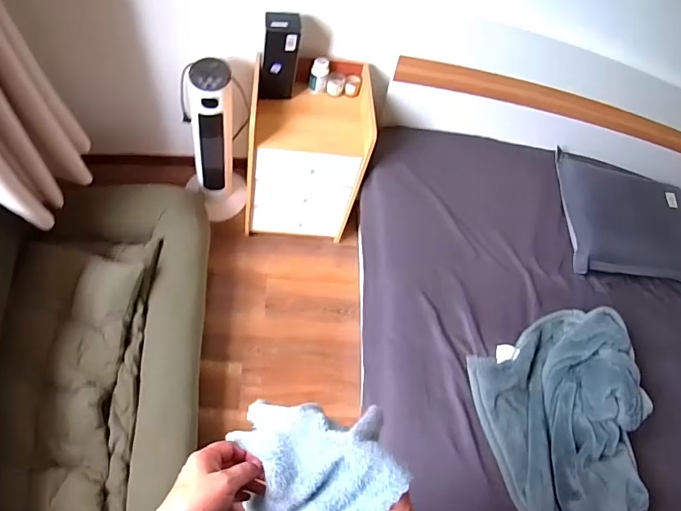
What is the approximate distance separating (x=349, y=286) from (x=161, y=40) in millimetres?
995

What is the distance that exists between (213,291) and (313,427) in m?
1.235

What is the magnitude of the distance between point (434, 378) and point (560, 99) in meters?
0.943

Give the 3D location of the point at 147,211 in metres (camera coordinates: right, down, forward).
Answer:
(-0.603, -0.146, 1.504)

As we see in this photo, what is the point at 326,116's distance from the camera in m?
1.407

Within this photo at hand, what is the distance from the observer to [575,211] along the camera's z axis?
151.1cm

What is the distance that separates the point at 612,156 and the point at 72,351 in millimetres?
1941

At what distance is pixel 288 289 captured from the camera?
166.6 centimetres

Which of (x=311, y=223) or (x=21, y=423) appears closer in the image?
(x=21, y=423)

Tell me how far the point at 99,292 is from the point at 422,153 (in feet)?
3.339

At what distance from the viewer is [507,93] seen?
4.725ft

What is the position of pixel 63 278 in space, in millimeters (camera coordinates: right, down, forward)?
(-804, 59, 1311)

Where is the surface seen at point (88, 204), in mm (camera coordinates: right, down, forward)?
(-766, -168, 1405)

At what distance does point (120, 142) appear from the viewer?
1.469 m

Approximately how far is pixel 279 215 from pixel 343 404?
0.629m

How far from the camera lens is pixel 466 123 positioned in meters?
1.469

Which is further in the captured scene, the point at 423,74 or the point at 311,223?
the point at 311,223

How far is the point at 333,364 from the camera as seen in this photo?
5.151 ft

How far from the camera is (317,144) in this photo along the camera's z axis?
1.386 m

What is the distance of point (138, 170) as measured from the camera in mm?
1608
